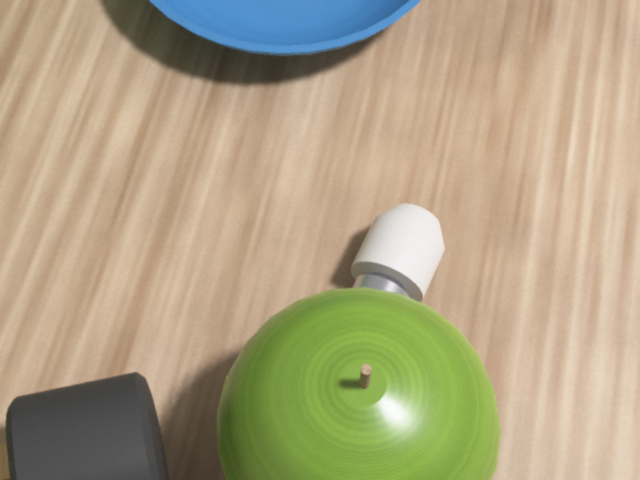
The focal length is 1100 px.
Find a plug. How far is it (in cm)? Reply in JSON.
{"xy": [400, 252], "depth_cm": 32.8}
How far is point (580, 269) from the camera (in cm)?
35.3
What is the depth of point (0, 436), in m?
0.325
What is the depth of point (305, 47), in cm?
36.0
